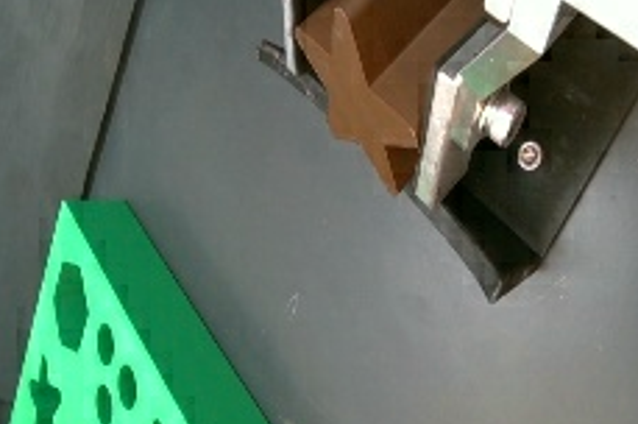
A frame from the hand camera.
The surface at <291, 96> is 0.0 in above the tabletop.
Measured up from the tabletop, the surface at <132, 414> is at 2.0 in.
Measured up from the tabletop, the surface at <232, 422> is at 0.9 in.
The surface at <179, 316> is 0.6 in above the tabletop.
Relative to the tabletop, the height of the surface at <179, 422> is 2.0 in.
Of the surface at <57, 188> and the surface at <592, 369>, the surface at <592, 369> is lower.
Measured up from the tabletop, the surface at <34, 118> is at 1.8 in.
